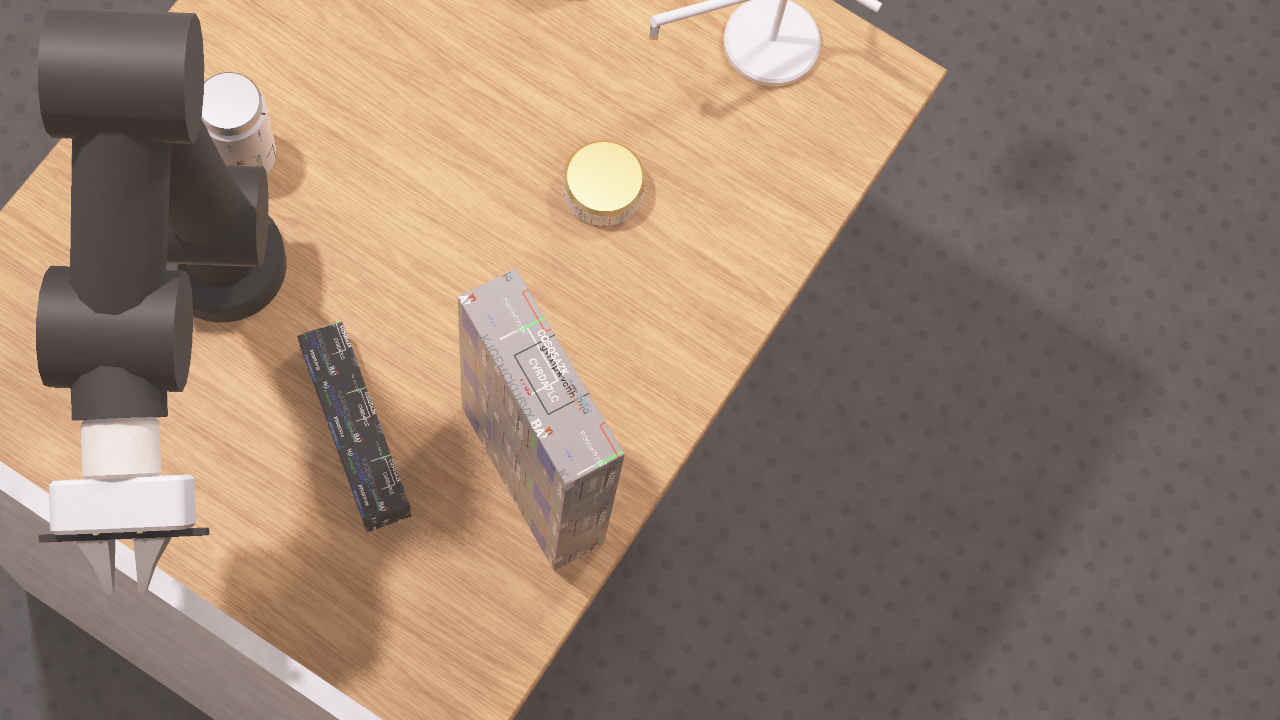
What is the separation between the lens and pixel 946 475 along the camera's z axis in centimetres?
300.3

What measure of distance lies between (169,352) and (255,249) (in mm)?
368

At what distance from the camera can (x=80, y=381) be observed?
1.58 meters

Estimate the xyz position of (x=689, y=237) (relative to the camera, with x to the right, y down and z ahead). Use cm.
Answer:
(5.1, -12.7, 212.6)

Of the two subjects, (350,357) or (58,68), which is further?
(350,357)

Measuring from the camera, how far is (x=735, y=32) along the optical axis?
2190mm

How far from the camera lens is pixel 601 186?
6.888 ft

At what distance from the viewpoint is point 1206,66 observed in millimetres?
3250

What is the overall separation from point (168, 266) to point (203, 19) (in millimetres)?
295

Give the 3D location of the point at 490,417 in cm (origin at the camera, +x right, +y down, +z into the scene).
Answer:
(-13.8, 5.3, 190.4)

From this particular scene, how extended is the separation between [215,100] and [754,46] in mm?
573

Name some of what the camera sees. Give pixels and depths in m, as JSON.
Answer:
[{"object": "can", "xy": [603, 183], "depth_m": 2.101}]

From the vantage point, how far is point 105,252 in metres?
1.54

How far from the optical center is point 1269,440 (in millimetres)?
3056

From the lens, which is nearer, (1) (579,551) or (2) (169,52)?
(2) (169,52)

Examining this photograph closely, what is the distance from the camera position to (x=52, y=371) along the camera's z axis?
5.162ft

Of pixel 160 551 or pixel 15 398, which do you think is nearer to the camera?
pixel 160 551

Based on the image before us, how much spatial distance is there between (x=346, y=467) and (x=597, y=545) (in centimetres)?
25.5
